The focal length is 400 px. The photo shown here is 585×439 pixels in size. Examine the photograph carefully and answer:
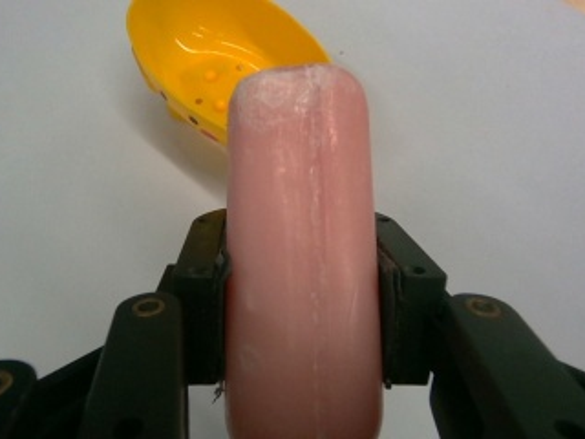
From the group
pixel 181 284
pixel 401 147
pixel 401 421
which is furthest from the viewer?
pixel 401 147

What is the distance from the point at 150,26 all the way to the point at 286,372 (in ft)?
0.645

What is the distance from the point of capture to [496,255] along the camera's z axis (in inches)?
8.59

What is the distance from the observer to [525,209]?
22.8cm

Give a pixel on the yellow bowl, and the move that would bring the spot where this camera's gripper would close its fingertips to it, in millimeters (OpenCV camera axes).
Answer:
[209, 63], offset (-46, -95, 108)

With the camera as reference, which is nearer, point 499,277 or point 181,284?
point 181,284

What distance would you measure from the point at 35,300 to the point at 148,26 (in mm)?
156

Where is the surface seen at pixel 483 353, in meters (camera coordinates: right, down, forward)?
(0.028, 0.020, 0.061)

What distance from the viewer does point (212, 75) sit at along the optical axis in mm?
220

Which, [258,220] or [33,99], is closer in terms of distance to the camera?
[258,220]

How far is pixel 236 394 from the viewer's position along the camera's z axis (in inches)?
3.05

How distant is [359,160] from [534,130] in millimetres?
212

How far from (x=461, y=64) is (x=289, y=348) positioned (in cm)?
24.7

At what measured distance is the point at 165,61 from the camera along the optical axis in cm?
20.8

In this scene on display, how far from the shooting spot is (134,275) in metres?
0.205

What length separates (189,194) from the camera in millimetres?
222

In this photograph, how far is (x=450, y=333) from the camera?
0.230ft

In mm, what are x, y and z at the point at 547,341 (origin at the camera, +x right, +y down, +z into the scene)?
(123, 59, 204)
